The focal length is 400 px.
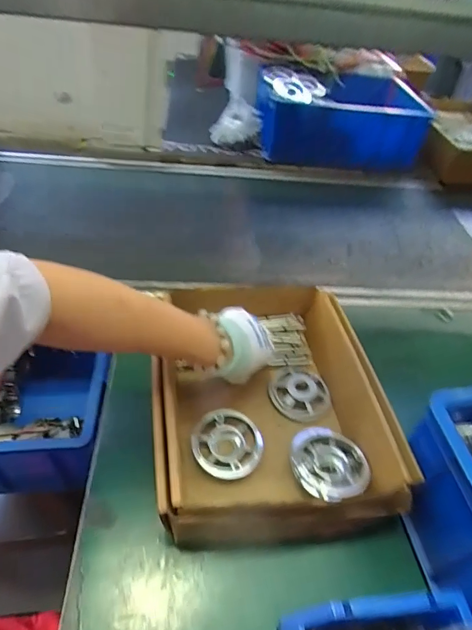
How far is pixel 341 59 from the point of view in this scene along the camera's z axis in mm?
1117

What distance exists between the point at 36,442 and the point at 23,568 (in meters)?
0.59

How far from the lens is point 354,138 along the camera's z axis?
102.7 centimetres

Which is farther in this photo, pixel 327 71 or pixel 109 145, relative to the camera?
pixel 109 145

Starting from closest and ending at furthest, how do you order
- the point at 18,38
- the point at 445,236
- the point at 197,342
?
the point at 197,342
the point at 18,38
the point at 445,236

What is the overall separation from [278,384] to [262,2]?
17.66 inches

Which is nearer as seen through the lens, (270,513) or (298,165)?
(270,513)

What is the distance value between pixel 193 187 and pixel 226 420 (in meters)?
0.63

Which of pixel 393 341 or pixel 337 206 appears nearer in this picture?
pixel 393 341

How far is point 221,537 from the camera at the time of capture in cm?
40.0

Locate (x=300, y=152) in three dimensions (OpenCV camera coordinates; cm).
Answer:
(16.9, -42.7, 103.7)

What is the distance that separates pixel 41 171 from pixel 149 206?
315mm

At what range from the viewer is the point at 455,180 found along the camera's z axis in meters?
1.09

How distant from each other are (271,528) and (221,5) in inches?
21.99

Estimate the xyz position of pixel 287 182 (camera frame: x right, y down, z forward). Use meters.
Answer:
(0.131, -0.336, 1.005)

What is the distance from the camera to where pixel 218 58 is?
135.0 centimetres

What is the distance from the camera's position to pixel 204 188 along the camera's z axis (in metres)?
0.94

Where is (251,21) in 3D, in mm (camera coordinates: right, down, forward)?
(18, -340, 459)

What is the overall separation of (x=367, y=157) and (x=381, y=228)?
0.881ft

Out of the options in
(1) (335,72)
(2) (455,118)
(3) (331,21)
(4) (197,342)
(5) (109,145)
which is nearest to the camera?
(4) (197,342)

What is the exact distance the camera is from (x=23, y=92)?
0.81 m

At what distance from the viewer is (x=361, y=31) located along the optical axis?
500 mm

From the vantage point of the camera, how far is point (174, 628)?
14.36 inches
